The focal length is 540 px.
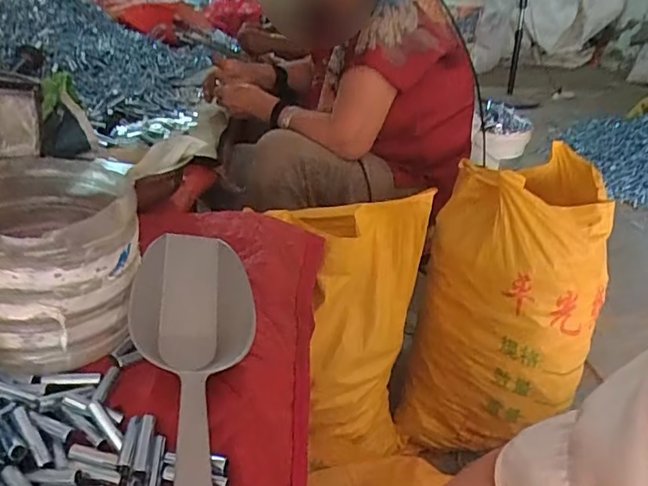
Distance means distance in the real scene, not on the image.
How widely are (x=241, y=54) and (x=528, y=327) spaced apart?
3.184 ft

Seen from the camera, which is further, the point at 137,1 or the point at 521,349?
the point at 137,1

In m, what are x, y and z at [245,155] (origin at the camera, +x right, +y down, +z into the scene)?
(-0.179, -0.198, 1.221)

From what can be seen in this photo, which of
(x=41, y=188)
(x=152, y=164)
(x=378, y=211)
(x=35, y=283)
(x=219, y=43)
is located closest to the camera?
(x=35, y=283)

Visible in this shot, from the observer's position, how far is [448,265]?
90.7 cm

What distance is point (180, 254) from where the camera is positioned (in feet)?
1.764

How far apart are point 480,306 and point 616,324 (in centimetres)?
72.0

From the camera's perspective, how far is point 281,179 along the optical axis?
91.5 cm

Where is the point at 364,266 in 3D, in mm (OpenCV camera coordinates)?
(61, 35, 810)

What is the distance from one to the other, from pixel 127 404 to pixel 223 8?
1310 mm

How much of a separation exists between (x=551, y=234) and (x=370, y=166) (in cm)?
36.1

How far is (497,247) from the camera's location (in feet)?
2.713

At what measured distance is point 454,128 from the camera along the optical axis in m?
1.158

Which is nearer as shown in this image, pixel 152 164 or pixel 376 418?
pixel 152 164

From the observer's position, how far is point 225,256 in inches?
21.40

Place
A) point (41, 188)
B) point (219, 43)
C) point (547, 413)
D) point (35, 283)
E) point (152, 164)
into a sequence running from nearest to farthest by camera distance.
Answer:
point (35, 283) < point (41, 188) < point (152, 164) < point (547, 413) < point (219, 43)

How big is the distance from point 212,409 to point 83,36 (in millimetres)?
1039

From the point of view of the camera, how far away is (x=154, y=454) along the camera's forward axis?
1.312ft

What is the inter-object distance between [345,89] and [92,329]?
0.633 metres

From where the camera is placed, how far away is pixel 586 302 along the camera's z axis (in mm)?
830

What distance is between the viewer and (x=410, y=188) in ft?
3.595

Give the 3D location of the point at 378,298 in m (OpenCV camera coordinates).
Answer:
(0.085, 0.087, 0.845)

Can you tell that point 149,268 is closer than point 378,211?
Yes
